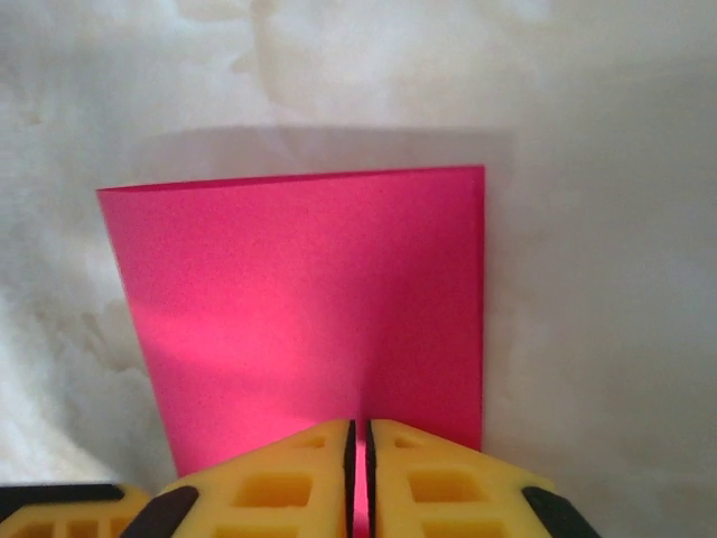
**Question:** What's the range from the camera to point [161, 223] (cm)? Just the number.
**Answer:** 11.1

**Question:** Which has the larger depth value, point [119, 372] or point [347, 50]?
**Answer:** point [119, 372]

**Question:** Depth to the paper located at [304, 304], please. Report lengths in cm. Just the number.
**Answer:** 9.5

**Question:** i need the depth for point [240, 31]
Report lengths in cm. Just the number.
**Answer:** 9.4

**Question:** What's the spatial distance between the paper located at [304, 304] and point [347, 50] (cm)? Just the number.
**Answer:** 5.1

